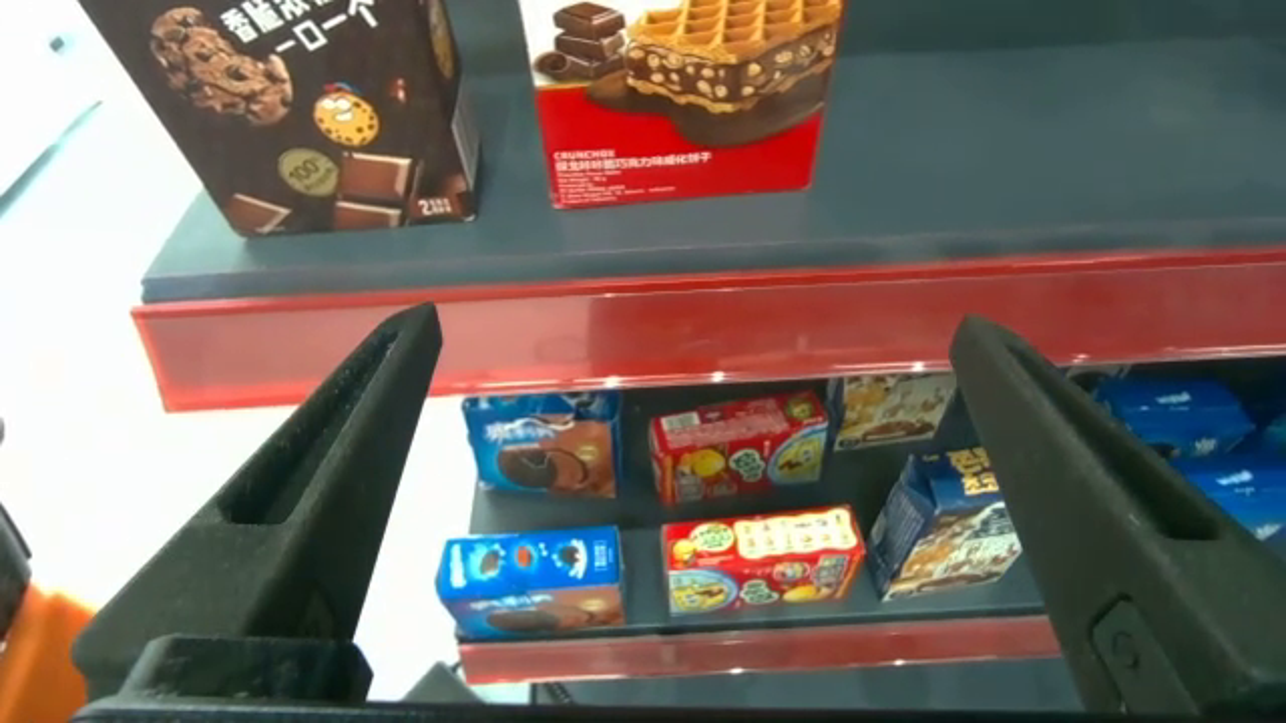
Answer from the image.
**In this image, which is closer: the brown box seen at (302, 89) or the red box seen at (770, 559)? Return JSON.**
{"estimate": "brown box"}

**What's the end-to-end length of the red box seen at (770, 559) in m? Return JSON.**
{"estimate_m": 0.155}

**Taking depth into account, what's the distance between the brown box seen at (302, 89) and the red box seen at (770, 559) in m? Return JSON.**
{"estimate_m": 0.431}

